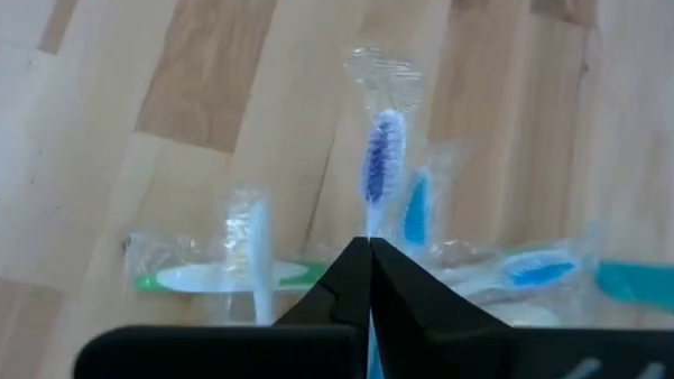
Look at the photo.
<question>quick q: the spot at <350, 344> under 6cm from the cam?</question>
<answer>Yes.</answer>
